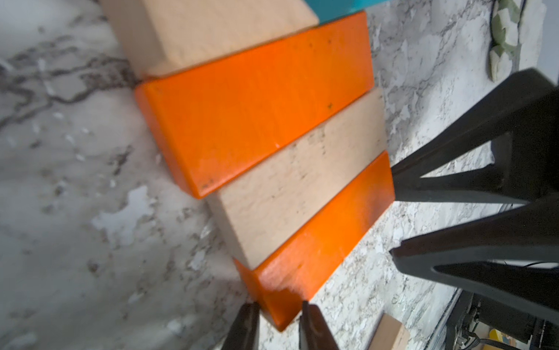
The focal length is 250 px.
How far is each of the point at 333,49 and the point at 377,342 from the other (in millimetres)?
192

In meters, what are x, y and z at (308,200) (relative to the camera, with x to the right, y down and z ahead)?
(0.010, 0.008, 0.084)

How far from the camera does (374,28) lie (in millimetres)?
127

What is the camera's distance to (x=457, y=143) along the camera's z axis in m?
0.105

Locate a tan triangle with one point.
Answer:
[196,5]

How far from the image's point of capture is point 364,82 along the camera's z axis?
3.60 inches

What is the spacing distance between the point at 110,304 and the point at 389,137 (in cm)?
15.4

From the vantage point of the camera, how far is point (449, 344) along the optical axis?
1.087 feet

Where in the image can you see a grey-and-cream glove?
(509, 13)

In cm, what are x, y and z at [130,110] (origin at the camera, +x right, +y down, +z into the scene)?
(-3.8, -1.6, 6.3)

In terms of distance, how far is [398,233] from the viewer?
0.187 m

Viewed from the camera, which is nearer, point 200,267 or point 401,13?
point 200,267

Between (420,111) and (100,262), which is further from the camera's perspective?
(420,111)

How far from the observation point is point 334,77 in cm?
8.1

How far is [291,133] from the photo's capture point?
0.241 feet

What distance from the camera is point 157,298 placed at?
0.250ft

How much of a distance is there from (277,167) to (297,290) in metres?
0.043

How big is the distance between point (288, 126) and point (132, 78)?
4.2cm
